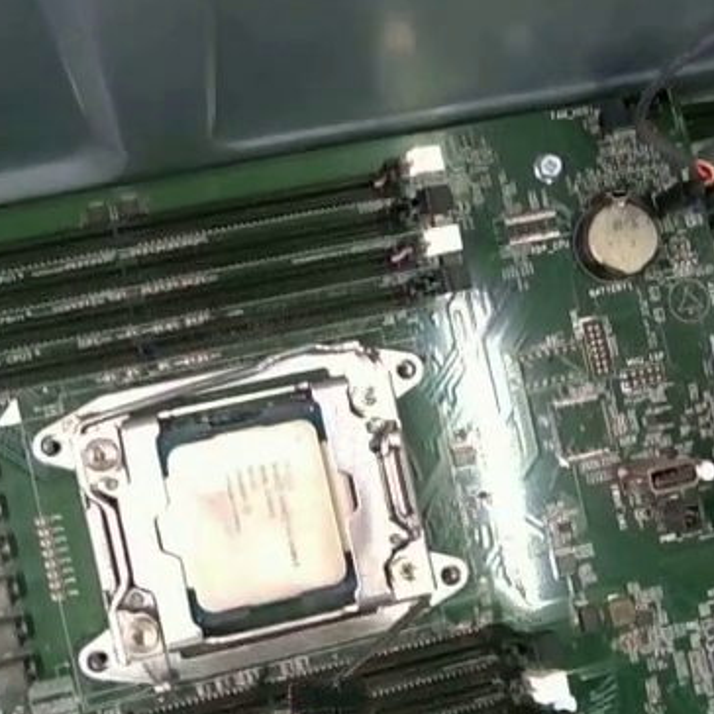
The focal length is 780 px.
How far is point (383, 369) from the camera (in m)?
0.204
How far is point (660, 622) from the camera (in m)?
0.213
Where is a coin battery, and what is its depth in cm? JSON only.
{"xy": [614, 234], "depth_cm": 21.0}
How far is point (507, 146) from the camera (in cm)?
21.4
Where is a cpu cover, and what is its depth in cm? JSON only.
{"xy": [379, 497], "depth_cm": 20.0}
